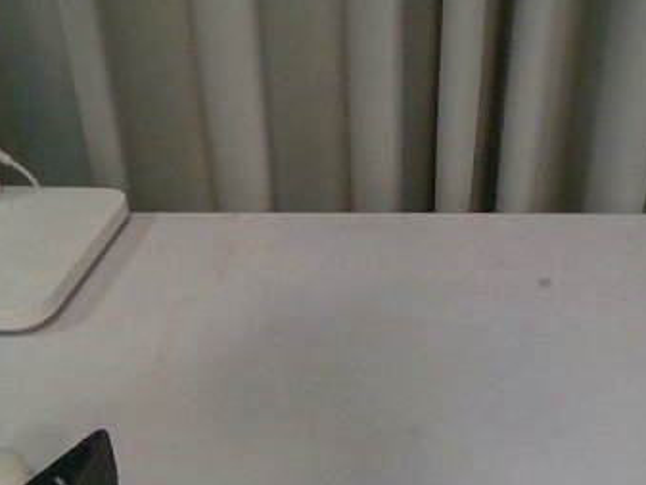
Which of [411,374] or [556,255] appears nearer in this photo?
[411,374]

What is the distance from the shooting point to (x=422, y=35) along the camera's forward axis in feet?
1.751

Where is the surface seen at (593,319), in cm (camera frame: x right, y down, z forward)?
(15.0, 4.3, 41.6)

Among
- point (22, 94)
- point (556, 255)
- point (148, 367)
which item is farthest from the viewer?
point (22, 94)

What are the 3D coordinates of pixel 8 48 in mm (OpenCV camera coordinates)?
(-231, -142, 575)

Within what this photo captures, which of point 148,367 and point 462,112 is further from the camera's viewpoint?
point 462,112

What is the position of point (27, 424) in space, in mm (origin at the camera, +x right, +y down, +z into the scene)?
(-138, 86, 358)

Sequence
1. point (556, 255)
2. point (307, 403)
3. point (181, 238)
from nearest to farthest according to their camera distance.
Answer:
point (307, 403) < point (556, 255) < point (181, 238)

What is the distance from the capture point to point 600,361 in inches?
15.03

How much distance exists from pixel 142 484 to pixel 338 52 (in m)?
0.344

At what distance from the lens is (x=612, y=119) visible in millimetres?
527

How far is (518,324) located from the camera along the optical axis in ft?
1.354

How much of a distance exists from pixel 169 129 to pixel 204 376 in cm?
26.7

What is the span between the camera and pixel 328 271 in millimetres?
467

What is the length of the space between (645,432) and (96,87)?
42.6 centimetres

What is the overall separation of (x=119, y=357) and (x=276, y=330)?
0.083 m

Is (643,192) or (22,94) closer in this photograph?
(643,192)

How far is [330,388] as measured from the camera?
1.219 ft

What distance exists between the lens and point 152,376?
38.6cm

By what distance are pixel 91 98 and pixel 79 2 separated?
2.64 inches

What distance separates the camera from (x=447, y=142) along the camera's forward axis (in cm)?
54.6

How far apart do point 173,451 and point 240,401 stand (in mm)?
42

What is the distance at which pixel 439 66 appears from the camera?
54.9 cm
